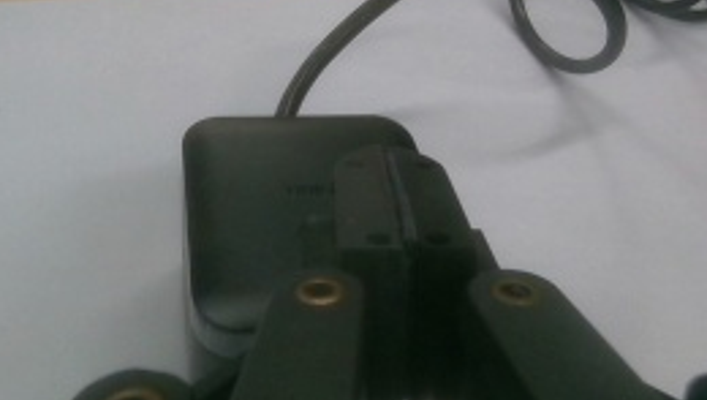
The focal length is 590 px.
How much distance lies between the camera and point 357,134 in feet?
0.505

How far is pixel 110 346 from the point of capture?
0.539 ft

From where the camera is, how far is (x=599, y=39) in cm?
32.4

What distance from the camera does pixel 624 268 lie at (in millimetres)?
221

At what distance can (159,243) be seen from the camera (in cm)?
18.9

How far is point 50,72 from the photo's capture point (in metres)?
0.228

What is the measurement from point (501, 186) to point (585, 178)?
0.132ft

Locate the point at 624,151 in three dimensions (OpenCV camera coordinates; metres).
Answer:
(0.119, -0.022, 0.265)

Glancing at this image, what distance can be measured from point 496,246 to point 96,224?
0.137m

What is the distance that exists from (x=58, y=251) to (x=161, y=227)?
3.2cm

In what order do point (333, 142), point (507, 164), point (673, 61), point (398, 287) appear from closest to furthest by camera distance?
1. point (398, 287)
2. point (333, 142)
3. point (507, 164)
4. point (673, 61)

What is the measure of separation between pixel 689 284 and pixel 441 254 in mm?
182

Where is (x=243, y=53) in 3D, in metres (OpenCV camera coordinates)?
(-0.049, -0.066, 0.258)

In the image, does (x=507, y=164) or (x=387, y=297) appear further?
(x=507, y=164)

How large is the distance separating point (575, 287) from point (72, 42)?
0.726 feet

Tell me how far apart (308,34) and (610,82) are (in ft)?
0.502

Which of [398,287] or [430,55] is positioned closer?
[398,287]

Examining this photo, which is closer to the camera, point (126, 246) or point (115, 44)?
point (126, 246)

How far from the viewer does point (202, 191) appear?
0.431 feet

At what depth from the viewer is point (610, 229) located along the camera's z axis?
23.2 centimetres

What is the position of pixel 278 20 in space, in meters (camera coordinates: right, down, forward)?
(-0.036, -0.086, 0.277)

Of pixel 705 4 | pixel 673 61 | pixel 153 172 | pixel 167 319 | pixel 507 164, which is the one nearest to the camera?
pixel 167 319

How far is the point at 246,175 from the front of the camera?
0.448 ft
